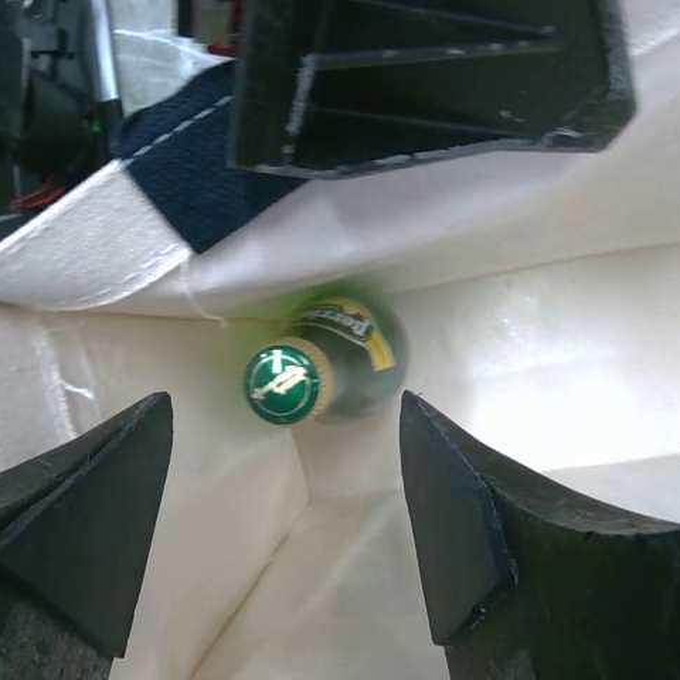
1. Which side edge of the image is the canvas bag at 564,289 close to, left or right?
right
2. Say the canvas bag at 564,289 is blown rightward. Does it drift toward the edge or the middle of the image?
the edge
